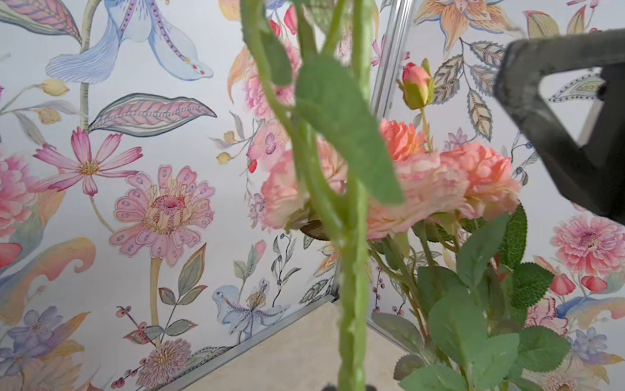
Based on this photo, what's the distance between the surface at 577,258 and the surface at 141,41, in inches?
around 29.9 in
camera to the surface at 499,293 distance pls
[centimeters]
around 25.5 cm
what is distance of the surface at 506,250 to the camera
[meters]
around 0.253 m
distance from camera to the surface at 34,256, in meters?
around 0.458 m
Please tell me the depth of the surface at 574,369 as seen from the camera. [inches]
around 26.5 in
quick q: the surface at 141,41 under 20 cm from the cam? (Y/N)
N
